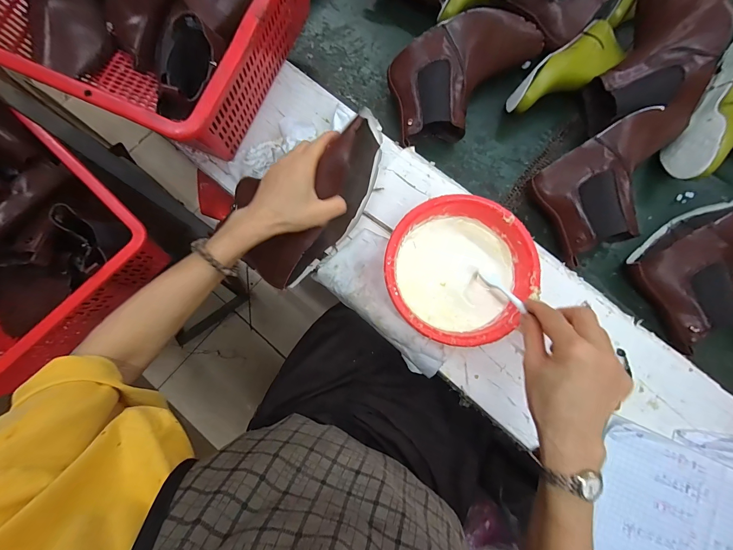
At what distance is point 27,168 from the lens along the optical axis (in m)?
0.476

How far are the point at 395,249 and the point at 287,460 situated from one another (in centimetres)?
26.2

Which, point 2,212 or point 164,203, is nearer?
point 2,212

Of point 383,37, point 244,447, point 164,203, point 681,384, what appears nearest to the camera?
point 244,447

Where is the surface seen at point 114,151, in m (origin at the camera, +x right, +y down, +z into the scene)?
(-0.457, -0.224, 0.577)

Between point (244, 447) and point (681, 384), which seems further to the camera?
point (681, 384)

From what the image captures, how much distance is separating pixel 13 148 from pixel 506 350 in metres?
0.774

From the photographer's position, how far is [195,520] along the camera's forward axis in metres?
0.184

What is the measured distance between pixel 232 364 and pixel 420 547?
1.131 m

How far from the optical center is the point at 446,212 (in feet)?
1.467

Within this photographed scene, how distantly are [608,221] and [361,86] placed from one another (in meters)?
0.464

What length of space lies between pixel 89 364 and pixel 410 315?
32.9cm

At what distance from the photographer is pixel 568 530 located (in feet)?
0.924

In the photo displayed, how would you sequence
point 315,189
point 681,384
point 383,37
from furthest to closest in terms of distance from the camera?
point 383,37 > point 681,384 > point 315,189

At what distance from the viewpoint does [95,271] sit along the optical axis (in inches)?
17.08

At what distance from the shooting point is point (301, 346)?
1.759 feet

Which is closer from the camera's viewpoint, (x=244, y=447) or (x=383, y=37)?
(x=244, y=447)

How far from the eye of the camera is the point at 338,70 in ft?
1.934

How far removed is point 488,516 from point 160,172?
1684 millimetres

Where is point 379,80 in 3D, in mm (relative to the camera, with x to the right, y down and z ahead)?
(23, -357, 586)

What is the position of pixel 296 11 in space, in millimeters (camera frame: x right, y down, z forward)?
(-110, -412, 498)

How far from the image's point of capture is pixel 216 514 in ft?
0.629

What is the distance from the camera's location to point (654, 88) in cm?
48.3
